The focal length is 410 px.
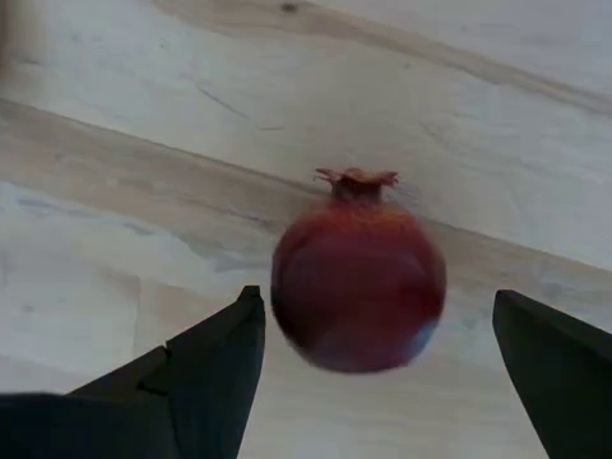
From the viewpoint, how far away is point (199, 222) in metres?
0.134

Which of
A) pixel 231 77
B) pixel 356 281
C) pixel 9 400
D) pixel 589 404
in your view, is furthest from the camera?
pixel 231 77

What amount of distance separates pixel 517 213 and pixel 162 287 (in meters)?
0.117

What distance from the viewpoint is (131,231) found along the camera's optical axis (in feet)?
0.452

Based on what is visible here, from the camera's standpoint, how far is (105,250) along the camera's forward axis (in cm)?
14.1

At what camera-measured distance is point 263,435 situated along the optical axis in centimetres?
16.4

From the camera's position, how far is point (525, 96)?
10.8 centimetres

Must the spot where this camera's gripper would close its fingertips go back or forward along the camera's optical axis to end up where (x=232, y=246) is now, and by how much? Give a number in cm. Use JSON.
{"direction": "forward", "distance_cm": 2.7}

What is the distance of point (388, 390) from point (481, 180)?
0.083 meters

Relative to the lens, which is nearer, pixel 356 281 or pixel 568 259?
pixel 356 281

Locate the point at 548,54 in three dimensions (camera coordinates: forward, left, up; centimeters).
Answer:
(10.3, -6.4, 4.6)

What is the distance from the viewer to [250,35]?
112 mm

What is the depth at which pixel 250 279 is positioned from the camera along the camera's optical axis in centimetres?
13.9

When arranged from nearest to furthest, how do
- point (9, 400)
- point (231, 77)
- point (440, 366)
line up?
point (9, 400) → point (231, 77) → point (440, 366)

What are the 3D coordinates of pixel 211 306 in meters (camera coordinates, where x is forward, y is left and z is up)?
(0.145, 0.032, -0.027)

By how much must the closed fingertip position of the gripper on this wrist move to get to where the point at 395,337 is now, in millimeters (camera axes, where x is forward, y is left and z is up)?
(-14, -2, -5)

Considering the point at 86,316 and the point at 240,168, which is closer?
the point at 240,168

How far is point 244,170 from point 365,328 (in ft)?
0.198

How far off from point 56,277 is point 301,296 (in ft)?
0.323

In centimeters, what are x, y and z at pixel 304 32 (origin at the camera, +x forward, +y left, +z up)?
(11.0, 0.0, 5.2)

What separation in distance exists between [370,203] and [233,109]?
4.8 cm

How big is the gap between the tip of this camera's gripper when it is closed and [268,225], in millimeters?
44

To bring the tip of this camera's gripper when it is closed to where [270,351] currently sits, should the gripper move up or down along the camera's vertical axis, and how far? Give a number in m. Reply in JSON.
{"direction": "down", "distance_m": 0.023}

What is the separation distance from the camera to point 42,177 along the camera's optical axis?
13.4 cm

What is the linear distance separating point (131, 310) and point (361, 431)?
3.80 inches

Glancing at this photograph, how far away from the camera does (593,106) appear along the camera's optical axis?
0.106 m

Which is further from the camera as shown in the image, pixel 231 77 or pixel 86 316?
pixel 86 316
